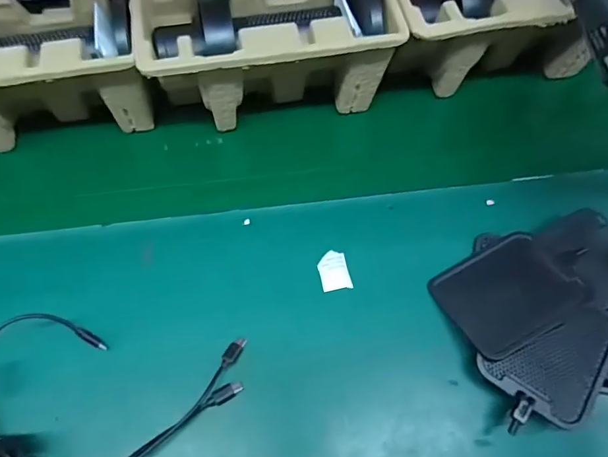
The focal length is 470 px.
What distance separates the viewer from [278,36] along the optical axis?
0.379m

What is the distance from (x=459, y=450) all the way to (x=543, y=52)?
39.7 centimetres

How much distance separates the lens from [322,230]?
0.421m

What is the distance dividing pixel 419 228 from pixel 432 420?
155 millimetres

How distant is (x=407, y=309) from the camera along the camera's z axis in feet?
1.287

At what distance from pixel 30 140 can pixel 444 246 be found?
0.429 m

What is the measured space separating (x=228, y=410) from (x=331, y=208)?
0.188 meters

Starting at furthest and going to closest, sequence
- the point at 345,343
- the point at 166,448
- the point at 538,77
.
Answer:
the point at 538,77, the point at 345,343, the point at 166,448

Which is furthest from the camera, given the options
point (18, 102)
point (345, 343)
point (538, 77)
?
point (538, 77)

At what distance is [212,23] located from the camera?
1.274ft

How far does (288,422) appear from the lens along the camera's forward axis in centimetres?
36.4

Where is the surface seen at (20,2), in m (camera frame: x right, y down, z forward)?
(-0.262, -0.208, 0.411)

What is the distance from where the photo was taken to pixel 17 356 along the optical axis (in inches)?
14.65

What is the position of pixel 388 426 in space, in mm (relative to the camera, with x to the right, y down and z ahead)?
(61, 146, 361)

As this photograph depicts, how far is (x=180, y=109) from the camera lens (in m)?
0.471

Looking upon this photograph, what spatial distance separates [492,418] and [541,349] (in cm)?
6.2

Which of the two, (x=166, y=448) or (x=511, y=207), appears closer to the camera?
(x=166, y=448)

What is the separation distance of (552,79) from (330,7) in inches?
10.06

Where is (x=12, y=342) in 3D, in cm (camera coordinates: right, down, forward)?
(-23.6, 9.2, 37.1)

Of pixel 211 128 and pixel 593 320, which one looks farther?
pixel 211 128

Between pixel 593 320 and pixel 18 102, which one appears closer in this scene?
pixel 593 320

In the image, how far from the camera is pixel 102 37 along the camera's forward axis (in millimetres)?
391

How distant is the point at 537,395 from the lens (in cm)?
35.4
